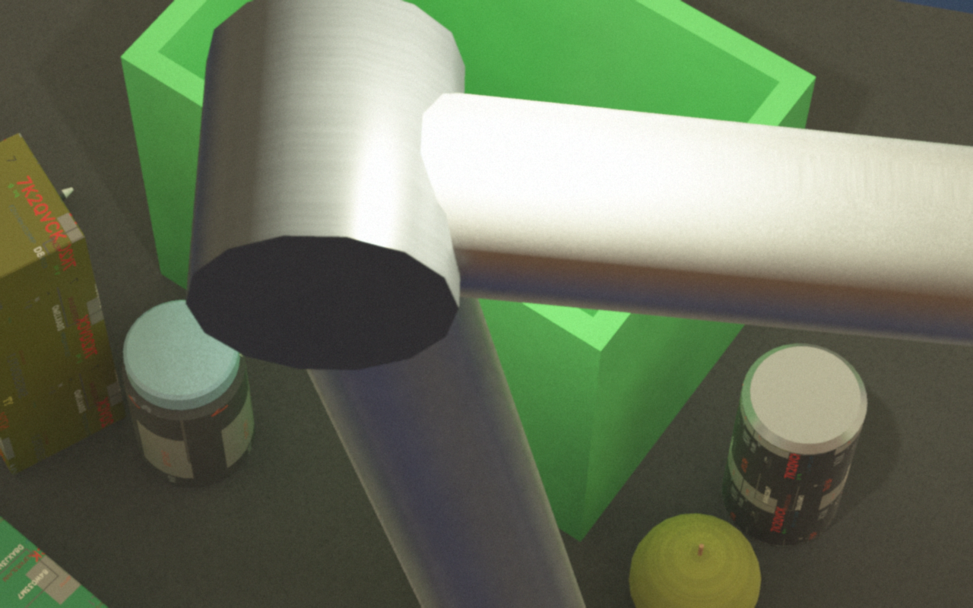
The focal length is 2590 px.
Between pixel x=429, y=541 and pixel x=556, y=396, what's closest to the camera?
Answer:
pixel x=429, y=541
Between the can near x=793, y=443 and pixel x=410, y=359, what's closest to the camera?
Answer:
pixel x=410, y=359
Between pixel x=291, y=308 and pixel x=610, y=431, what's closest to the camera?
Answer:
pixel x=291, y=308
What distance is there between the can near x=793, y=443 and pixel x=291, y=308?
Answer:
0.59 meters
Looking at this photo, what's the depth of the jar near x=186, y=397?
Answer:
1.38 meters
